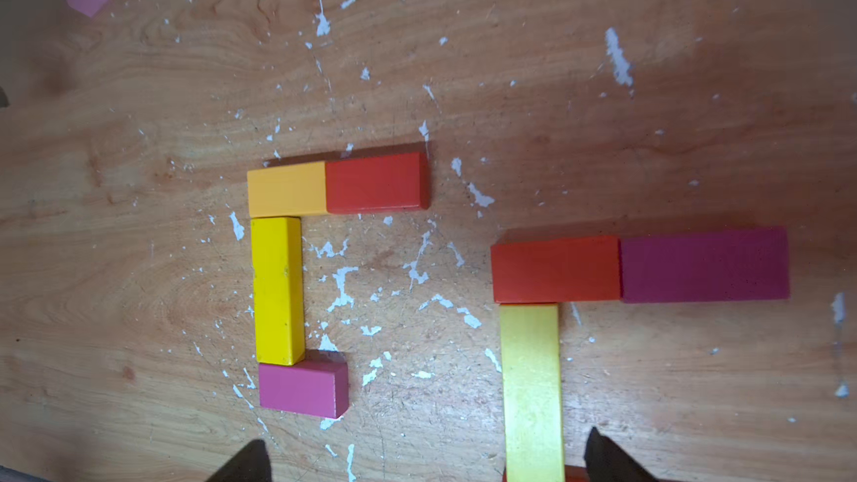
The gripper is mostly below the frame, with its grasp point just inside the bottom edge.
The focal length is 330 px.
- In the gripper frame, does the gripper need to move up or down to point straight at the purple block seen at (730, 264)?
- up
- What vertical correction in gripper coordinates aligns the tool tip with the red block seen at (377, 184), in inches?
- up: 1.7 in
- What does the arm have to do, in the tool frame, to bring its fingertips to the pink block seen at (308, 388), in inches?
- left: 3.1 in, then down: 2.8 in, then forward: 3.7 in
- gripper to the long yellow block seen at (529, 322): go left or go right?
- right
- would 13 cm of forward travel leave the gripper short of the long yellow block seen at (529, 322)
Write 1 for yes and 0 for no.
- 0
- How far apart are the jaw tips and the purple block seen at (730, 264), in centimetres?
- approximately 14.4 cm
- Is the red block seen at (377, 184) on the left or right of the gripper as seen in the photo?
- left
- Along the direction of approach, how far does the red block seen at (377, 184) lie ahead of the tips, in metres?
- approximately 0.127 m
